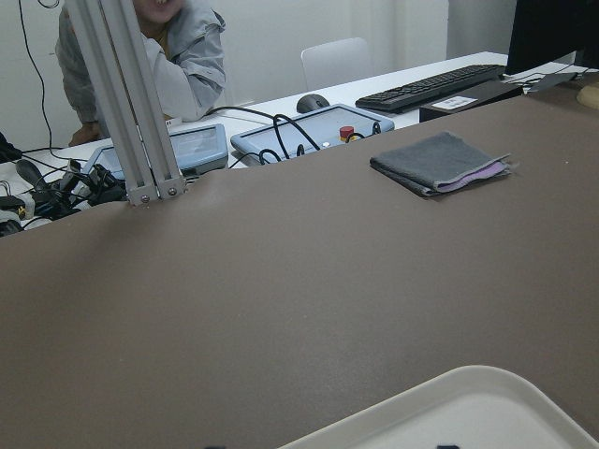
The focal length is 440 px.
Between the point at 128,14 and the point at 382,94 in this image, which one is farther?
the point at 382,94

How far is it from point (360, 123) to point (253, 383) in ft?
2.40

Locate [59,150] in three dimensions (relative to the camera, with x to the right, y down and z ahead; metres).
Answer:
(-0.611, -0.196, 1.105)

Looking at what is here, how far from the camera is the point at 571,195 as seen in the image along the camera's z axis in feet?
1.46

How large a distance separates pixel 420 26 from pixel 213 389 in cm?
227.3

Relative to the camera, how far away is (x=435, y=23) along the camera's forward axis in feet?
6.86

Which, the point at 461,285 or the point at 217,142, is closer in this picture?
the point at 461,285

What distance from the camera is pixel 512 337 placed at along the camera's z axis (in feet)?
0.97

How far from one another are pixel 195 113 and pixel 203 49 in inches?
7.01

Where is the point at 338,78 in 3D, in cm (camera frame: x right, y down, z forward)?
(15.9, -61.9, 180.6)

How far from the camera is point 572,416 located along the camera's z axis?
243mm

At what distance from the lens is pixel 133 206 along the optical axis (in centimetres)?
53.4

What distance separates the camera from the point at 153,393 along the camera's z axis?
28.9cm

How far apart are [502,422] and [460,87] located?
1.04 metres

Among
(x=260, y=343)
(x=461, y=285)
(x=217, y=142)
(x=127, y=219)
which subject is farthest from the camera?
(x=217, y=142)

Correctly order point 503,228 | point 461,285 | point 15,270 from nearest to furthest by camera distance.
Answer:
point 461,285 < point 503,228 < point 15,270

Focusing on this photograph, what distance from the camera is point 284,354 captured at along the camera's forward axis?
30.6 cm

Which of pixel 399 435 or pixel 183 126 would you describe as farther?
pixel 183 126

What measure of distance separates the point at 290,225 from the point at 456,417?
0.26 meters

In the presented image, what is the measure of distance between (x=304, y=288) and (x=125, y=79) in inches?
11.86

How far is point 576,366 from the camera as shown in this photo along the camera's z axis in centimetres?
27.0

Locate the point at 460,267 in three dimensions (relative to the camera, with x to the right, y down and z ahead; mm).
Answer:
(135, 34, 365)

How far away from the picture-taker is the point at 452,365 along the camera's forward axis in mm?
282
